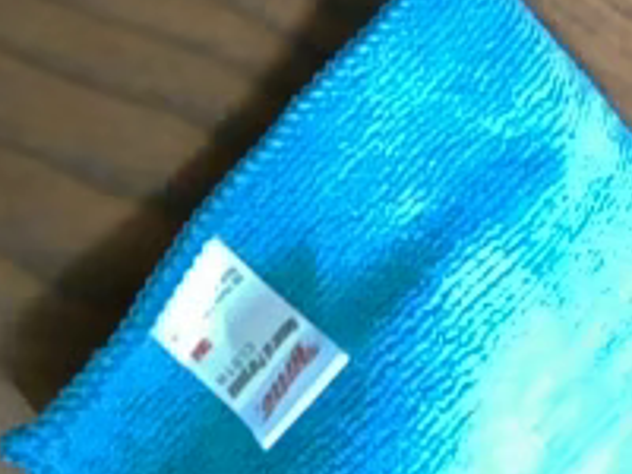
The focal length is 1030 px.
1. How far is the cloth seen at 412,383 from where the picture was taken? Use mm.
176
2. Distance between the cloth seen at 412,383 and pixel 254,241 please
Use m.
0.036
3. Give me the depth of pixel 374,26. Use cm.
18.5
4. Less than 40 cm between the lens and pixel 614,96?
yes
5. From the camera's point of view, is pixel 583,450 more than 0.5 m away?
no
